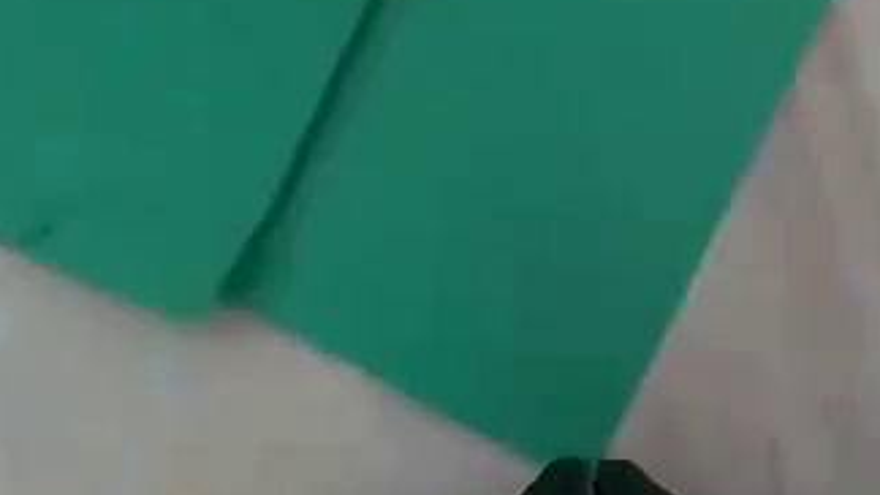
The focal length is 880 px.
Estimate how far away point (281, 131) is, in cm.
11.9
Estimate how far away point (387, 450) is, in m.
0.112
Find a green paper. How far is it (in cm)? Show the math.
Pixel: (473, 257)
Opposite edges: (383, 5), (735, 181)
Span in the image = √((735 - 383)² + (181 - 5)²) = 394 px
Real span ≈ 5.3 cm
Depth = focal length × real span / span in the image = 880 × 5.3 / 394 = 11.8 cm
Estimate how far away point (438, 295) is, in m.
0.114
